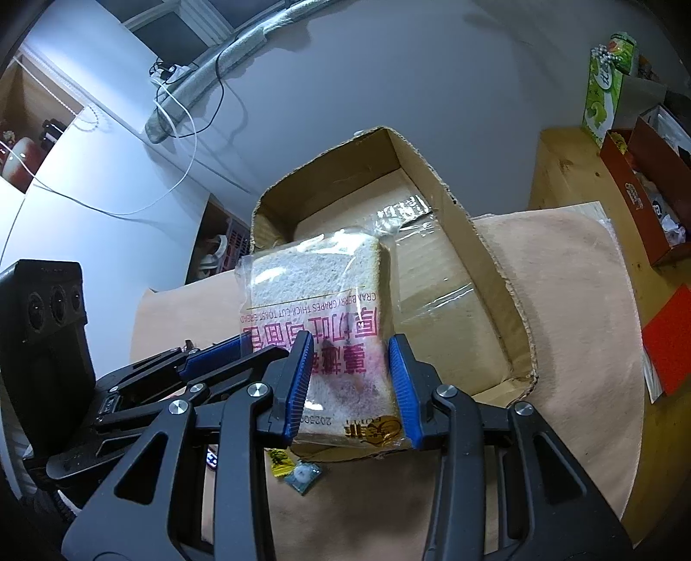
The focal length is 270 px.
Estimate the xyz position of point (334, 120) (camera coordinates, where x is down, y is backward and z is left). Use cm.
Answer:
(-34.0, -52.6, 2.9)

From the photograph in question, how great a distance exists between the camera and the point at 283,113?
0.504 metres

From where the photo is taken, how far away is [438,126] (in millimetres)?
521

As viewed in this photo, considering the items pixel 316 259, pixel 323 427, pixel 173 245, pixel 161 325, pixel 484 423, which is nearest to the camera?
pixel 484 423

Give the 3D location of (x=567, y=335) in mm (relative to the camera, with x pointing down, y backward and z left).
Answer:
(50, -151, -172)

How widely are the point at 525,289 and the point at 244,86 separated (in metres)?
0.594

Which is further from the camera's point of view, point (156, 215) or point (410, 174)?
point (156, 215)

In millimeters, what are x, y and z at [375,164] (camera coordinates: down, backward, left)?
(-117, -270, -30)

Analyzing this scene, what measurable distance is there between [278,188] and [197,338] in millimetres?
240

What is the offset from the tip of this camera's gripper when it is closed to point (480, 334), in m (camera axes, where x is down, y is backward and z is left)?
(0.010, -0.050, -0.100)

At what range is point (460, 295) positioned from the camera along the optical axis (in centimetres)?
19.9

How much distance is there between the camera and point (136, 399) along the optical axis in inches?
4.17

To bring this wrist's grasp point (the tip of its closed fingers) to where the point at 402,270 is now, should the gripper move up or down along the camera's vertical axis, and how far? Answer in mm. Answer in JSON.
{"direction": "up", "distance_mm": 38}

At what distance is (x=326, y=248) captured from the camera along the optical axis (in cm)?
13.5

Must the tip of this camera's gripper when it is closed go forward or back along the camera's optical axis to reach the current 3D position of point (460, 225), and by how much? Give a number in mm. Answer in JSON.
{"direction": "forward", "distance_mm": 51}

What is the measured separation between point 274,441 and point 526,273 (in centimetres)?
21.4

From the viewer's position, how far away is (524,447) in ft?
0.159

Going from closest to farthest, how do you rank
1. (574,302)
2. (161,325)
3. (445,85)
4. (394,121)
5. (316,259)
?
1. (316,259)
2. (574,302)
3. (161,325)
4. (445,85)
5. (394,121)

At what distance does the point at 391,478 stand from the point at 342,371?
14.3cm

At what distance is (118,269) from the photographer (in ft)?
1.455

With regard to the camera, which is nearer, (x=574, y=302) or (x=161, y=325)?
(x=574, y=302)

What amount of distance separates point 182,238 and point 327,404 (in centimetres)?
71.0

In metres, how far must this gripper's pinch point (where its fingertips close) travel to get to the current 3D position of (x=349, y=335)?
0.015

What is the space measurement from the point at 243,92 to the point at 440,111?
428mm

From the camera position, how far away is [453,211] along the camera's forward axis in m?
0.181

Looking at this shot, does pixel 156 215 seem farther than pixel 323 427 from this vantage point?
Yes

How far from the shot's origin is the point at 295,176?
26.2 centimetres
